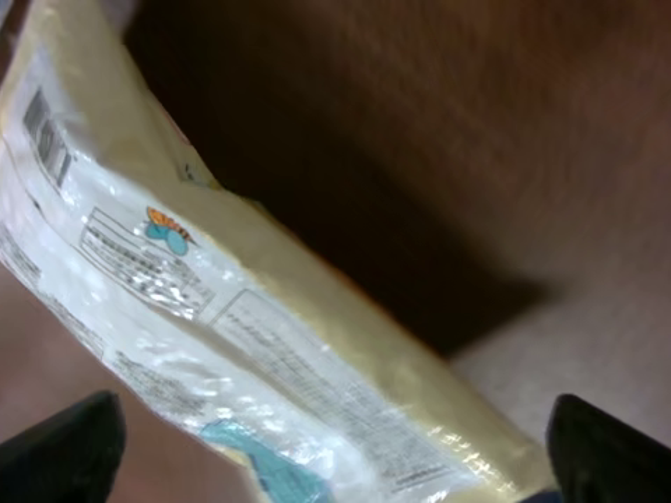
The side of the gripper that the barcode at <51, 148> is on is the left.
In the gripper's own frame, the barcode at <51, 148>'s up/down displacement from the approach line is 4.5 centimeters up.
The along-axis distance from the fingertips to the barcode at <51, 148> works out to 5.1 centimeters.
